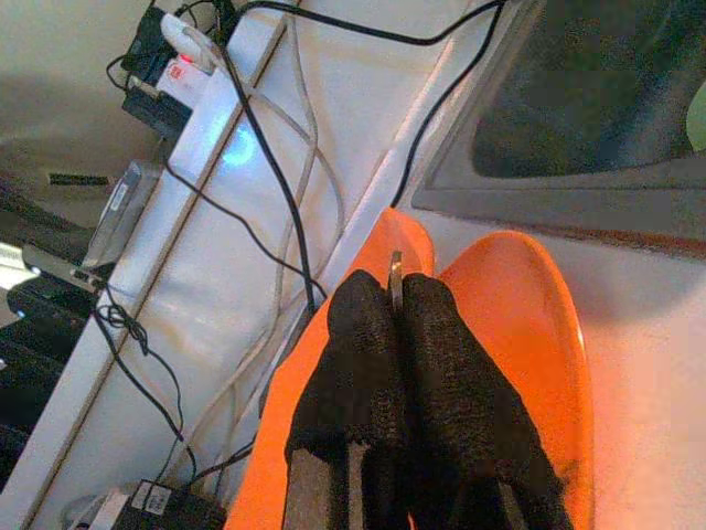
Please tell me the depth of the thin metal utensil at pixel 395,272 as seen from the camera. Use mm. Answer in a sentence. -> Seen from the camera, the thin metal utensil at pixel 395,272 lies at a depth of 97 millimeters.
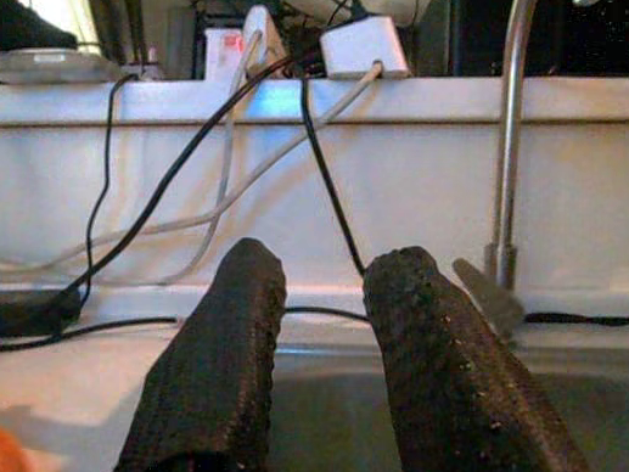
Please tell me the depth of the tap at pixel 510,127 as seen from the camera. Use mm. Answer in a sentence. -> Seen from the camera, the tap at pixel 510,127 lies at a depth of 423 millimeters.
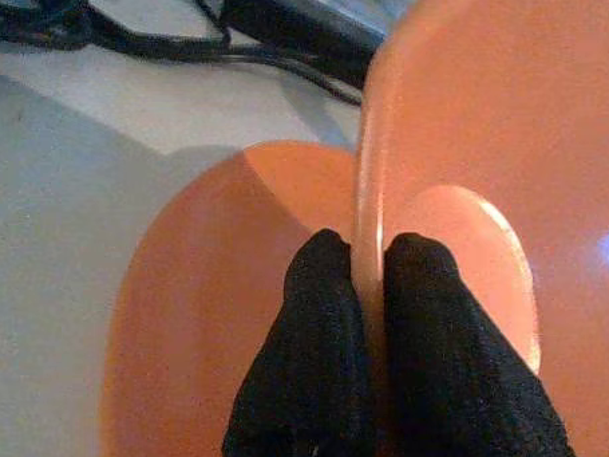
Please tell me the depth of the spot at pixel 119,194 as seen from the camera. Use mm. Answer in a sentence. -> Seen from the camera, the spot at pixel 119,194 lies at a depth of 204 millimeters.
